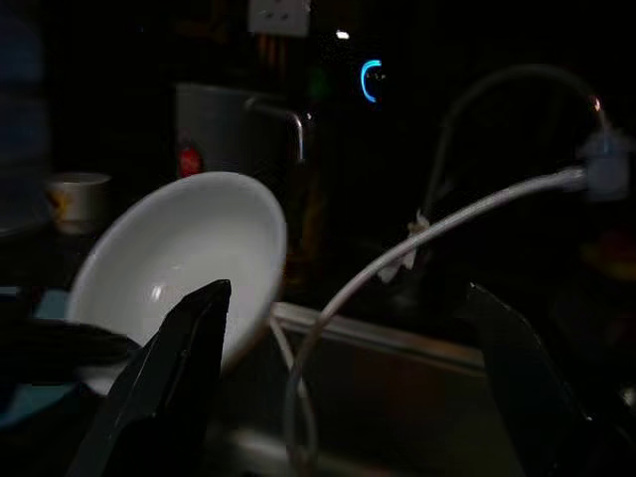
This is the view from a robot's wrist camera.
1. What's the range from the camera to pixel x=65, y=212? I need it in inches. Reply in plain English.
Measured from the camera, pixel x=65, y=212 is 22.6 inches away.
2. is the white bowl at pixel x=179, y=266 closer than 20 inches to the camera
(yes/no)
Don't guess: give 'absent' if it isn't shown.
Yes
